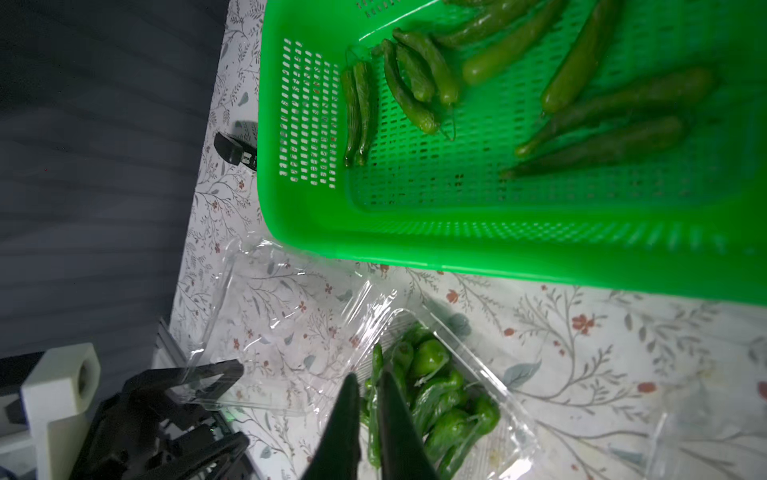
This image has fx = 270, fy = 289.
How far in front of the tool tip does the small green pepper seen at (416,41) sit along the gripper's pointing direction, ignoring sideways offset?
roughly 22.8 cm
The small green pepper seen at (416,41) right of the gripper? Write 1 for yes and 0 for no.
1
